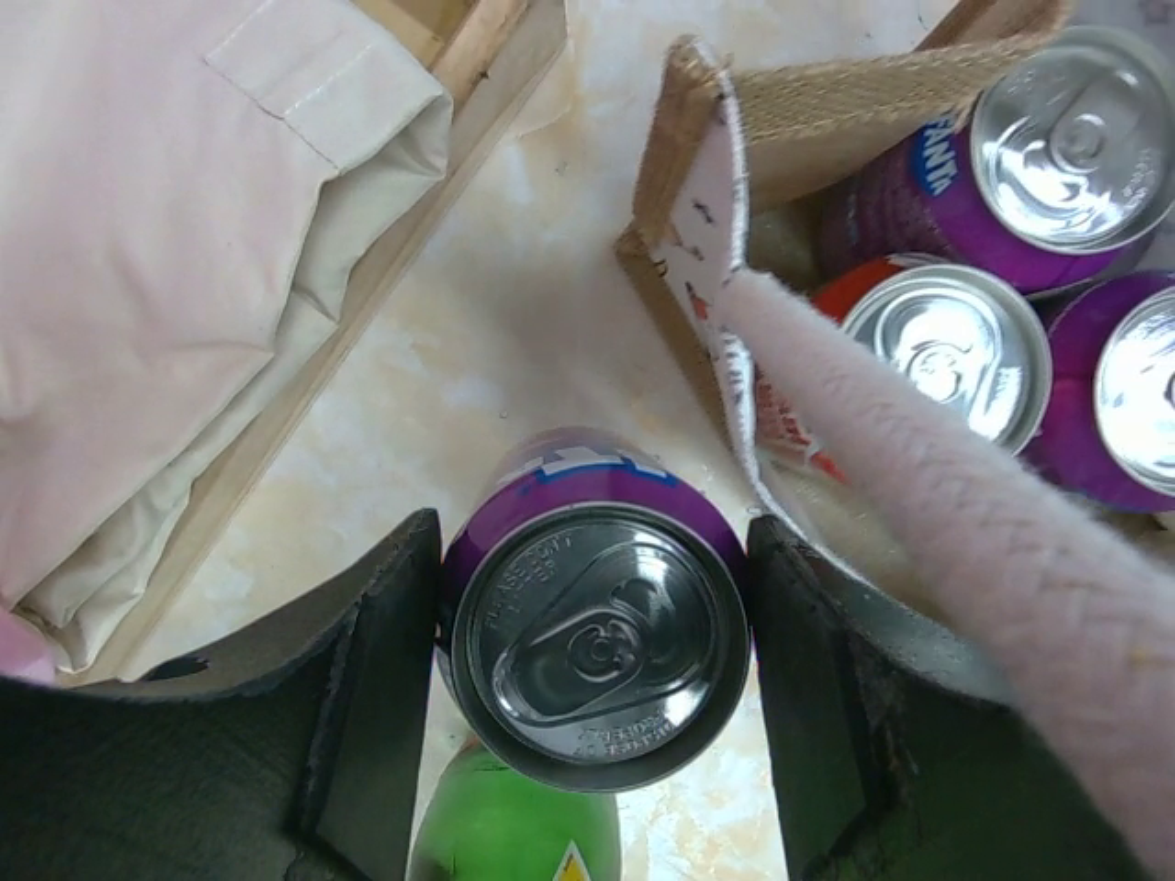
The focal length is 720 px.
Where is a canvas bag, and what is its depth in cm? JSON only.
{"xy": [707, 193], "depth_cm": 13.8}
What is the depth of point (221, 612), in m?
0.296
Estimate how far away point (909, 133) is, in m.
0.181
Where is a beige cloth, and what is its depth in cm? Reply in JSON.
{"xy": [210, 155], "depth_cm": 19.1}
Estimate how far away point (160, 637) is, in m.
0.297
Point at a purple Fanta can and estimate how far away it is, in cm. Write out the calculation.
Location: (1034, 197)
Edge pixels: (968, 126), (1073, 281)
Span in pixels = sqrt((1073 - 968)**2 + (281 - 126)**2) = 187 px
Actual span ~ 4.8 cm
Depth = focal length * actual span / span in pixels = 720 * 4.8 / 187 = 18.5 cm
